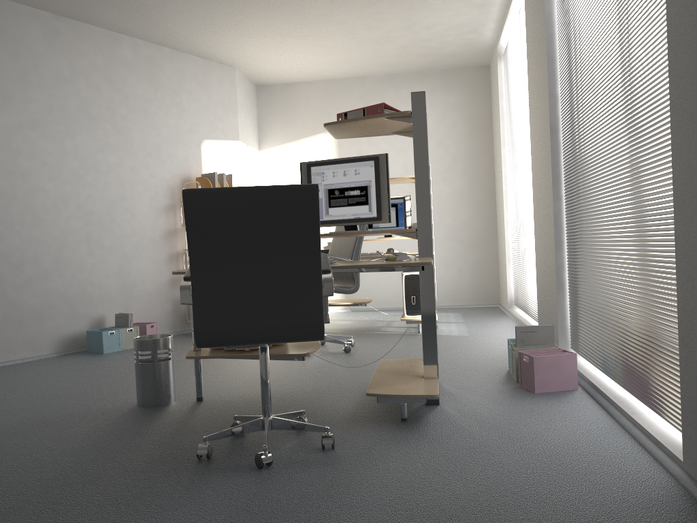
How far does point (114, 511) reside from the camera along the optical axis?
1936 millimetres

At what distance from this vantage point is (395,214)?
6053 millimetres

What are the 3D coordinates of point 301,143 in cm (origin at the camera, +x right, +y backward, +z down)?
(-60, -782, -153)

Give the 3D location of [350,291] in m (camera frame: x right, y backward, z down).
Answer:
(0.01, -4.72, 0.23)

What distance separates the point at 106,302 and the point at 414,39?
411cm

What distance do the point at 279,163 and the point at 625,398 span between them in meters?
5.86

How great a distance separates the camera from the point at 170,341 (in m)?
3.34

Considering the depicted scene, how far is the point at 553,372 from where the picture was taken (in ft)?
10.4

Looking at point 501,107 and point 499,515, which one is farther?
point 501,107

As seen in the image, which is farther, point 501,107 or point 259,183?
point 259,183

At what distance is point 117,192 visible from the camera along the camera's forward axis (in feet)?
18.9

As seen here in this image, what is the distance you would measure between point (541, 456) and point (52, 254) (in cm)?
451

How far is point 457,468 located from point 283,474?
24.6 inches

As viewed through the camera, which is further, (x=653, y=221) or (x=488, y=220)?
(x=488, y=220)

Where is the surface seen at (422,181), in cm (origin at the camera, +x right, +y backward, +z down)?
(37, -300, -40)

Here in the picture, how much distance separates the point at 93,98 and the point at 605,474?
530 cm

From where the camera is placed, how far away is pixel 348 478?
212cm

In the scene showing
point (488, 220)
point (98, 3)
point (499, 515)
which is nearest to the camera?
point (499, 515)

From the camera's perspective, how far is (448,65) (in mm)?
7387

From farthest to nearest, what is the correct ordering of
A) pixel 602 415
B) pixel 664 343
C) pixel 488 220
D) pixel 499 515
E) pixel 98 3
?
pixel 488 220, pixel 98 3, pixel 602 415, pixel 664 343, pixel 499 515

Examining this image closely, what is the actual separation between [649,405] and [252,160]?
5987mm

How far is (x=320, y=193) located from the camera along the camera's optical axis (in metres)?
3.38

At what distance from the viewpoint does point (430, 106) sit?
24.9ft
